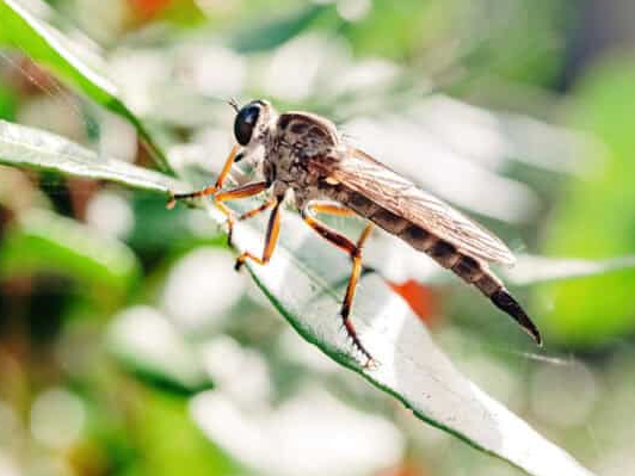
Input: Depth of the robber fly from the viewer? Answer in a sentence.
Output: Relative to the camera, the robber fly sits at a depth of 120 mm.
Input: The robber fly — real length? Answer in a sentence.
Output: At its longest, the robber fly measures roughly 25 mm.
